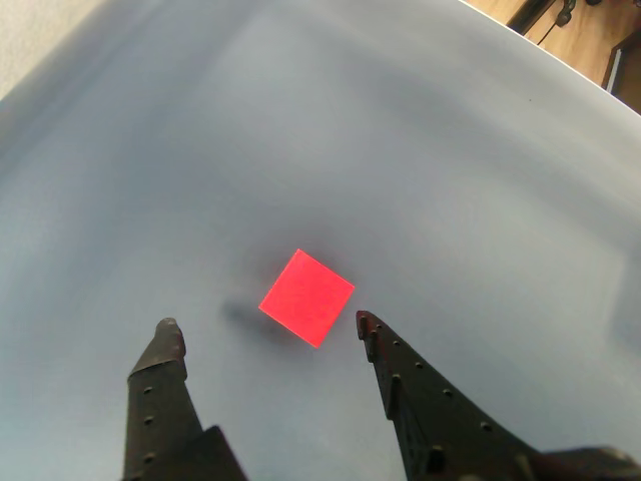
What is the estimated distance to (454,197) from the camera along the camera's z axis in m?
0.20

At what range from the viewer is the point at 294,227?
0.18 m

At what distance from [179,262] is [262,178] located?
7.9 centimetres

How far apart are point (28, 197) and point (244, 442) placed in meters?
0.20

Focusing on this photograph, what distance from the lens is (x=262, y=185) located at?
178 mm

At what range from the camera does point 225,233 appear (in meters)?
0.17

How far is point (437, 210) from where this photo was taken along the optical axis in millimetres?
196

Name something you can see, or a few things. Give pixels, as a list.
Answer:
- small bright red matte cube [305, 298]

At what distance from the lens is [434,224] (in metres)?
0.19

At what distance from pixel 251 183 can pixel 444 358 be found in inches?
7.21

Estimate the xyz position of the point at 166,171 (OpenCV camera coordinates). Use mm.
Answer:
(-101, -47, 170)

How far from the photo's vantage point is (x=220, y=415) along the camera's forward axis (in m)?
0.14

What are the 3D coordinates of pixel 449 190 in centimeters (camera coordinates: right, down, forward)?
(11.1, -4.0, 20.1)

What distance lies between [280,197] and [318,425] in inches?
5.84

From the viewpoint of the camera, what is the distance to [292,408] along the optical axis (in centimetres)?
15.0
